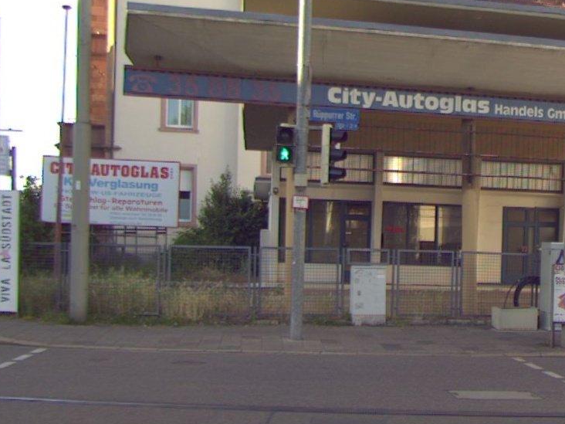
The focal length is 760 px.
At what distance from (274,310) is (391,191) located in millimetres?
12830

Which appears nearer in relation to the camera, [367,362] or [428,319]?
[367,362]

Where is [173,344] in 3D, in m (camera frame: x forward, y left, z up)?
(10.20, 1.38, -1.65)

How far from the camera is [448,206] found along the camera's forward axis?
91.8 feet

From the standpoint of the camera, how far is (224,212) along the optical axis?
26636 millimetres

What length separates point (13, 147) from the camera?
27.6 metres

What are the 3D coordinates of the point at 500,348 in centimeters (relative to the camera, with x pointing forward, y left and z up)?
(991, -294, -178)

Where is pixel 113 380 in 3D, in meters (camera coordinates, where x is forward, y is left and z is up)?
(7.54, 1.57, -1.55)

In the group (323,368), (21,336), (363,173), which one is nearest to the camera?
(323,368)

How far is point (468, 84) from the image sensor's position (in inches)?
558

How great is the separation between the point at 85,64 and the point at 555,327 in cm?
895

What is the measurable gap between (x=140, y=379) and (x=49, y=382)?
797mm

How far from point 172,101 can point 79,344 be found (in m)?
24.4

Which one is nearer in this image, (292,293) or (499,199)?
(292,293)

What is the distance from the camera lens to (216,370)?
8135 millimetres

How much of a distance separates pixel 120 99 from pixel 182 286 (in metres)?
20.7

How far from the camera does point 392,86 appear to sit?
14.1 meters

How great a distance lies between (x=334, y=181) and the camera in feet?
82.7

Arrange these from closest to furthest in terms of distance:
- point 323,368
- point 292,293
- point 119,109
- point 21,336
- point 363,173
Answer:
1. point 323,368
2. point 21,336
3. point 292,293
4. point 363,173
5. point 119,109

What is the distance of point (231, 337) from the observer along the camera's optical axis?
10.8 meters

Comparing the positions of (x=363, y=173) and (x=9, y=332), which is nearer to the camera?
(x=9, y=332)

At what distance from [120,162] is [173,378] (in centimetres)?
1872

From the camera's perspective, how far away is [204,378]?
7555mm
